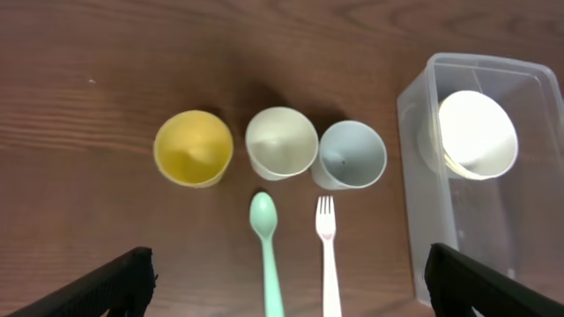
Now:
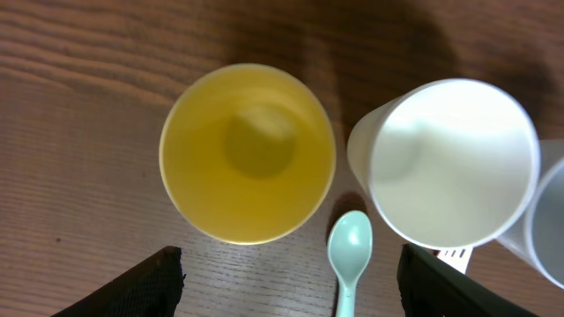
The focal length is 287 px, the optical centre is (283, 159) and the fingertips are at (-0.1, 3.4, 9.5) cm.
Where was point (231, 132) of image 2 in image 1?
[185, 161]
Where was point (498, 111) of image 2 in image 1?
[295, 118]
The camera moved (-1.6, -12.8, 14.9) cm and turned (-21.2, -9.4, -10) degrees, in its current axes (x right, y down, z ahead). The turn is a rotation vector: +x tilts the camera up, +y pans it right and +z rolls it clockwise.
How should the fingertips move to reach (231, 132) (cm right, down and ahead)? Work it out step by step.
In image 1: (185, 161)
Lens distortion: small
Corrected for the turn = (185, 161) rotated by (21.2, 9.4, 10) degrees = (241, 38)
Parallax in y = 38 - 132 = -94 px
Pixels from centre = 38 - 159 = -121 px
Depth = (focal length * move down - pixels from centre * move ahead) / parallax = (287 * (-12.8) - (-121) * 14.9) / (-94) = (-3673.6 - (-1802.9)) / (-94) = -1870.7 / (-94) = 19.9 cm
Right of the camera = (x - centre x) * depth / focal length = (231 - 283) * 19.9 / 287 = -3.6 cm
Down from the camera = (y - centre y) * depth / focal length = (132 - 159) * 19.9 / 287 = -1.9 cm
Offset = (right, down, depth) - fingertips = (-3.6, -1.9, 19.9) - (-0.1, 3.4, 9.5) = (-3.5, -5.3, 10.4) cm
Between the fingers? no
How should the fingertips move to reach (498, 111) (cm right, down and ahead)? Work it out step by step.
In image 1: (295, 118)
Lens distortion: small
Corrected for the turn = (295, 118) rotated by (21.2, 9.4, 10) degrees = (367, 3)
Parallax in x = 367 - 498 = -131 px
Pixels from centre = 367 - 283 = 84 px
Depth = (focal length * move right - pixels from centre * move ahead) / parallax = (287 * (-1.6) - 84 * 14.9) / (-131) = (-459.2 - 1251.6) / (-131) = -1710.8 / (-131) = 13.1 cm
Right of the camera = (x - centre x) * depth / focal length = (498 - 283) * 13.1 / 287 = 9.8 cm
Down from the camera = (y - centre y) * depth / focal length = (111 - 159) * 13.1 / 287 = -2.2 cm
Offset = (right, down, depth) - fingertips = (9.8, -2.2, 13.1) - (-0.1, 3.4, 9.5) = (9.9, -5.6, 3.6) cm
Between the fingers? no
